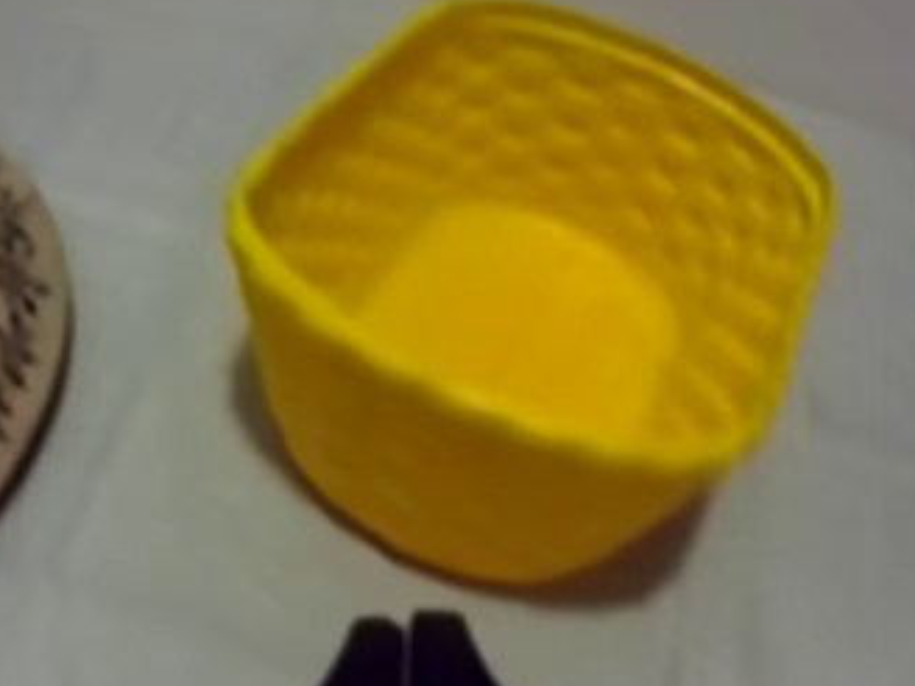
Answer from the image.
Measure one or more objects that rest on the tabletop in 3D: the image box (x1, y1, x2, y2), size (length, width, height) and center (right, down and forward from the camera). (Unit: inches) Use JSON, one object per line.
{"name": "yellow plastic basket", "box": [229, 0, 834, 583], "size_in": [8.7, 7.3, 4.2], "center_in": [1.2, -0.9, 15.9]}

